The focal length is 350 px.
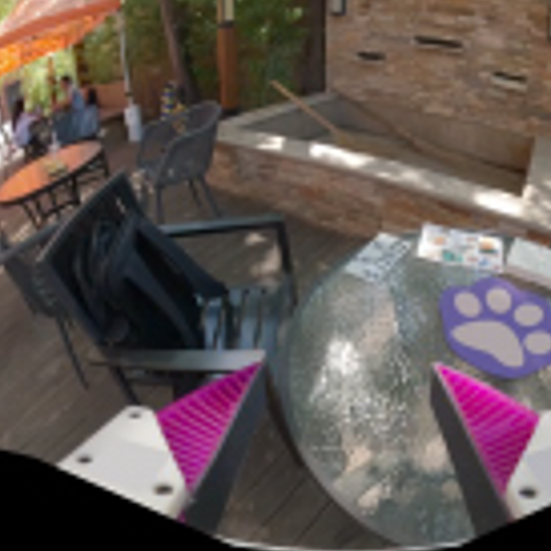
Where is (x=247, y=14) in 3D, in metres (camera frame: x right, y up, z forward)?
(-0.427, 2.582, 2.827)

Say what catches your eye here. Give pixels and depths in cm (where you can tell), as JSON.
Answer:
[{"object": "round glass table", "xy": [359, 396]}, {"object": "orange umbrella", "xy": [38, 34]}, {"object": "stone planter wall", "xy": [440, 82], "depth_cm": 270.1}, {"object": "black chair", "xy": [138, 295], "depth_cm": 79.6}]

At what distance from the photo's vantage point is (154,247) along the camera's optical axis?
888mm

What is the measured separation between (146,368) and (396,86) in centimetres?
344.9

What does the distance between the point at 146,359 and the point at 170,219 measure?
190.5cm

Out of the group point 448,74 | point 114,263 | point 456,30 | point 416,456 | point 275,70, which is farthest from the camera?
point 275,70

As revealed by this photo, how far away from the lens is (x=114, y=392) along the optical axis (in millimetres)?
1402

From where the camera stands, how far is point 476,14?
81.14 inches

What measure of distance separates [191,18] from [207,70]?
0.75 m

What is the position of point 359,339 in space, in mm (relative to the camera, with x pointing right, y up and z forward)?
(143, -114, 595)

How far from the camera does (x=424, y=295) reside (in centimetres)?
65.7

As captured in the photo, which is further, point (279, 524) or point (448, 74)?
point (448, 74)

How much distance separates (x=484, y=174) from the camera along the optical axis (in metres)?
2.58

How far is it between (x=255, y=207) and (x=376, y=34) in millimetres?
2234

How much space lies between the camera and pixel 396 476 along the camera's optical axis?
39.9cm

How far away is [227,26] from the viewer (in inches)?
111.74

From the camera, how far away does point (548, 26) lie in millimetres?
1647

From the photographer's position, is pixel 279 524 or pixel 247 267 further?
pixel 247 267
